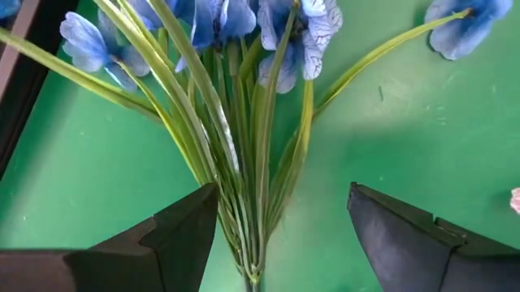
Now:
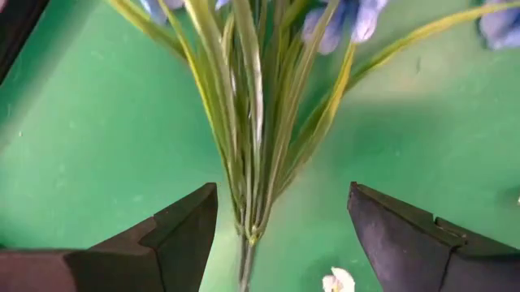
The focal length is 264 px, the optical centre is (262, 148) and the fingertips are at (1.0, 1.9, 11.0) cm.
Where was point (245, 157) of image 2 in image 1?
[232, 201]
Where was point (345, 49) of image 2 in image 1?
[303, 86]
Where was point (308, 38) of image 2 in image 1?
[265, 82]
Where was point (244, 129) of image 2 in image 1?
[225, 176]
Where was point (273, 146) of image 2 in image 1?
[254, 183]
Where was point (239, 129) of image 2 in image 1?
[220, 175]
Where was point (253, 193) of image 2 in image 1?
[245, 232]
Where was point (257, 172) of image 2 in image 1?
[244, 213]
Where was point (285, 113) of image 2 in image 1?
[259, 151]
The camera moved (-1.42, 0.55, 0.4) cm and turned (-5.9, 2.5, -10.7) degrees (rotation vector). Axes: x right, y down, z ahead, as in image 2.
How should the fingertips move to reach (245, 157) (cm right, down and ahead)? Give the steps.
Same point in image 1: (232, 201)
Lens distortion: small
Corrected for the turn = (232, 201) rotated by (5.9, -2.5, 10.7) degrees = (214, 166)
Disparity in x = 214 - 245 = -31 px
Pixels from centre = 214 - 262 = -48 px
Depth = (focal length * move right - pixels from centre * move ahead) / disparity = (264 * (-1.42) - (-48) * 0.4) / (-31) = (-374.88 - (-19.2)) / (-31) = -355.68 / (-31) = 11.5 cm
Right of the camera = (x - centre x) * depth / focal length = (245 - 262) * 11.5 / 264 = -0.7 cm
Down from the camera = (y - centre y) * depth / focal length = (157 - 148) * 11.5 / 264 = 0.4 cm
From the fingertips = (right, down, depth) - fingertips = (-0.7, 0.4, 11.5) - (1.0, 1.9, 11.0) = (-1.7, -1.5, 0.5) cm
Between the fingers? maybe
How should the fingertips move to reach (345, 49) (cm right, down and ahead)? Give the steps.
Same point in image 1: (303, 86)
Lens distortion: small
Corrected for the turn = (303, 86) rotated by (5.9, -2.5, 10.7) degrees = (306, 65)
Disparity in x = 306 - 345 = -39 px
Pixels from centre = 306 - 262 = 44 px
Depth = (focal length * move right - pixels from centre * move ahead) / disparity = (264 * (-1.42) - 44 * 0.4) / (-39) = (-374.88 - 17.6) / (-39) = -392.48 / (-39) = 10.1 cm
Right of the camera = (x - centre x) * depth / focal length = (345 - 262) * 10.1 / 264 = 3.2 cm
Down from the camera = (y - centre y) * depth / focal length = (49 - 148) * 10.1 / 264 = -3.8 cm
From the fingertips = (right, down, depth) - fingertips = (3.2, -3.8, 10.1) - (1.0, 1.9, 11.0) = (2.2, -5.7, -0.9) cm
Between the fingers? no
